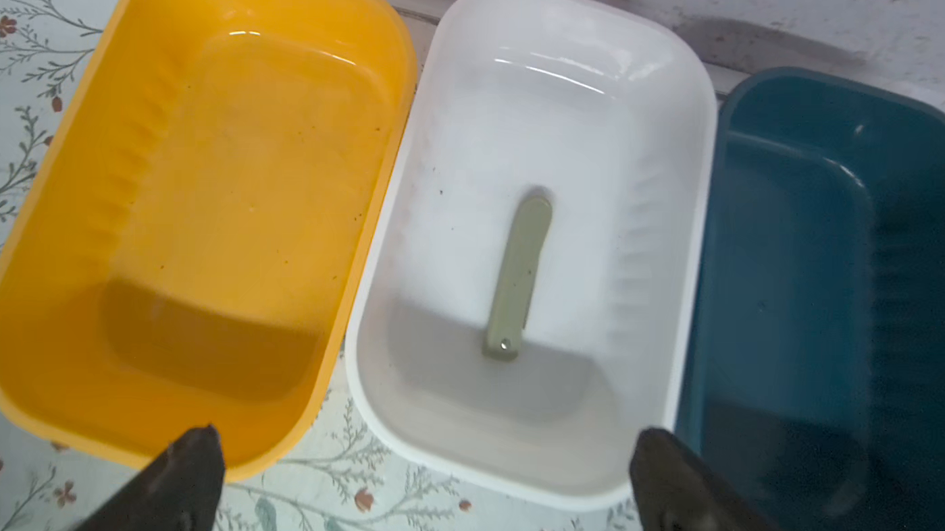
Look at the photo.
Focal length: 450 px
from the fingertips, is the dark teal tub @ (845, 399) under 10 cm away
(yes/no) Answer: No.
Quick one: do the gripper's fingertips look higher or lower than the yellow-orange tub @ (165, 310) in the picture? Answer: Lower.
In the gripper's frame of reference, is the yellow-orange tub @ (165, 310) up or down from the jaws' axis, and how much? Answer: Down by 9.2 cm.
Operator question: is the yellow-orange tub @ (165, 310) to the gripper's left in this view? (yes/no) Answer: Yes.
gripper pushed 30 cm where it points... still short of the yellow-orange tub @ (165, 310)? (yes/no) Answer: No.
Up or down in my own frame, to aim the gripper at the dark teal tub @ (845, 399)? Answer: Down.
